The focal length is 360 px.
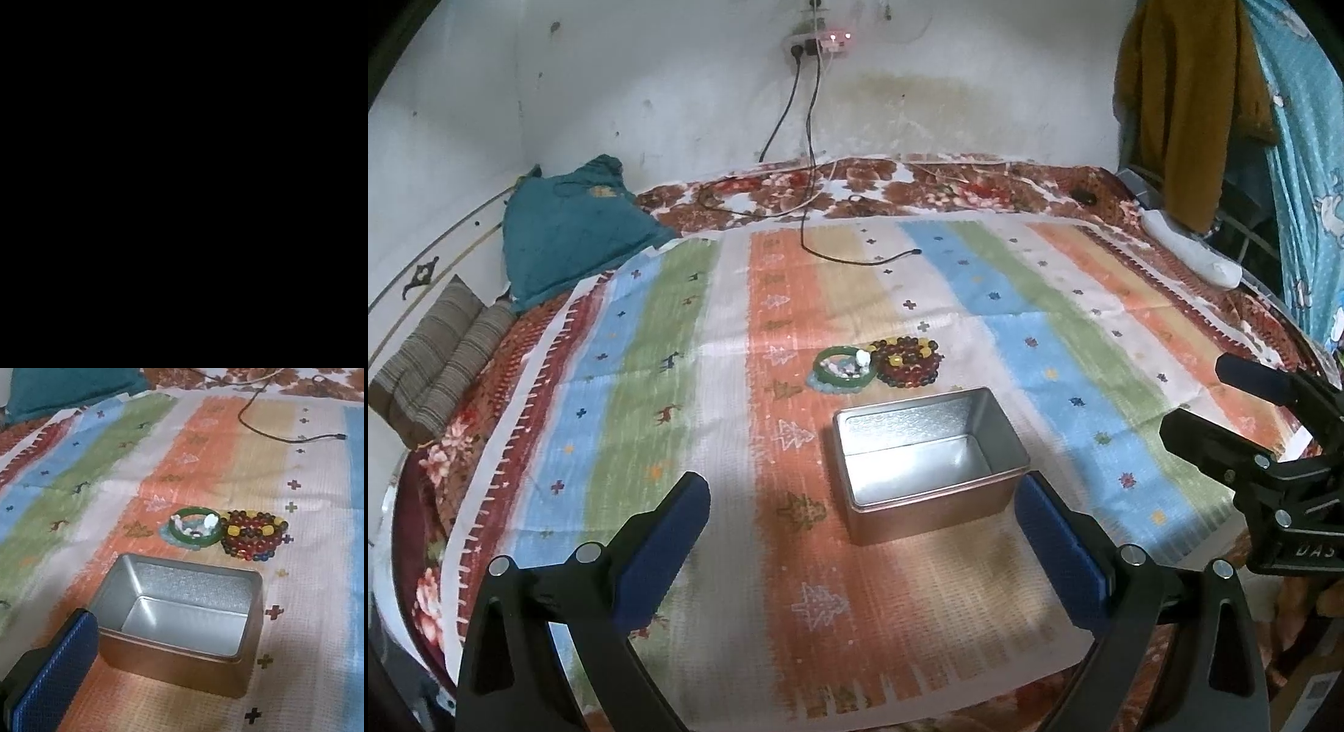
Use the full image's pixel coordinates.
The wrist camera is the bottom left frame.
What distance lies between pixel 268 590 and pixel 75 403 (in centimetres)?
75.5

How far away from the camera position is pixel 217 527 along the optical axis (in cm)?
45.0

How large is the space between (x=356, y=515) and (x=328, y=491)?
0.068 meters

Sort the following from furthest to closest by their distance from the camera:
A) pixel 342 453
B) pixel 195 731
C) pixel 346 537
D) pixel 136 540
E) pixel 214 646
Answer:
pixel 342 453, pixel 136 540, pixel 346 537, pixel 214 646, pixel 195 731

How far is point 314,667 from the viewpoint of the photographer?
0.294 m

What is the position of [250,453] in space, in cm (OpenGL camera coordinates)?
(11.5, 16.3, -58.5)

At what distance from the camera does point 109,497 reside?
0.540 m

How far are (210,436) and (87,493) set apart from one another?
25.1cm

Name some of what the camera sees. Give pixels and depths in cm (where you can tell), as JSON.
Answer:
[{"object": "empty open metal tin", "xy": [184, 619], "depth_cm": 36.0}, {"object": "green bangle", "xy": [194, 527]}]

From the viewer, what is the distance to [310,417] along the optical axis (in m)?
0.655

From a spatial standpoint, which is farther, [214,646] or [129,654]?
[214,646]

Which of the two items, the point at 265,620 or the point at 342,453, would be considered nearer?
the point at 265,620

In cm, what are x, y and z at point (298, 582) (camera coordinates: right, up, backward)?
(12.5, -3.6, -37.5)

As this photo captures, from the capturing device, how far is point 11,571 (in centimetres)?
45.1

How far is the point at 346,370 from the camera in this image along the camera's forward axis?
79.6 centimetres

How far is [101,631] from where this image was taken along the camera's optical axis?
29.0cm

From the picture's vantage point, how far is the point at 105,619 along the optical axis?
0.332 m

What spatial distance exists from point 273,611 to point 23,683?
1.000 feet
